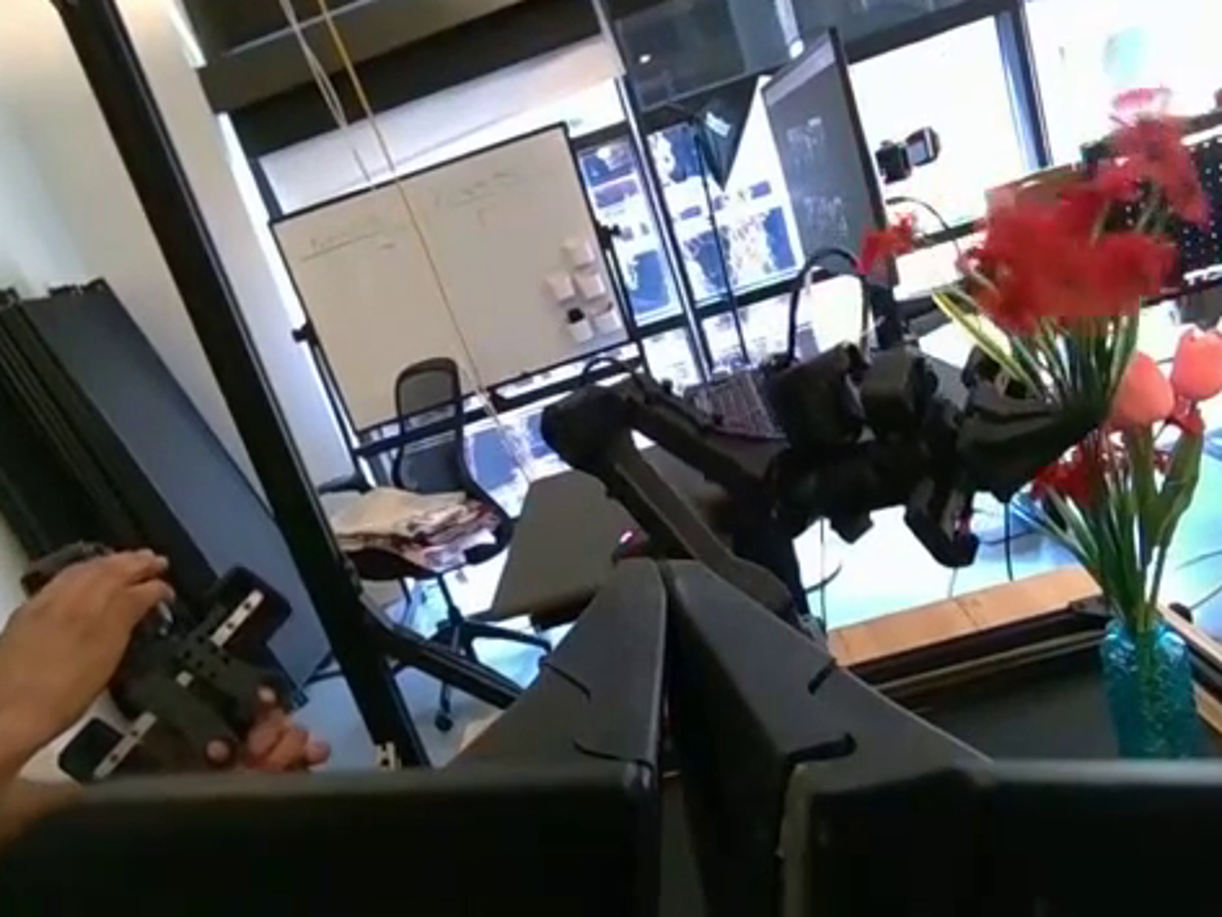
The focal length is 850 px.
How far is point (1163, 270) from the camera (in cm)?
46.0
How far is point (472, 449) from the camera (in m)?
3.21
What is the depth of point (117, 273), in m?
3.42
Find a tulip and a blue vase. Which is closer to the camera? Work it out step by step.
Tulip: pixel (1205, 348), depth ≈ 52.8 cm
Blue vase: pixel (1145, 659), depth ≈ 59.3 cm
Compare the depths: 52.8 < 59.3
Closer to the camera: tulip
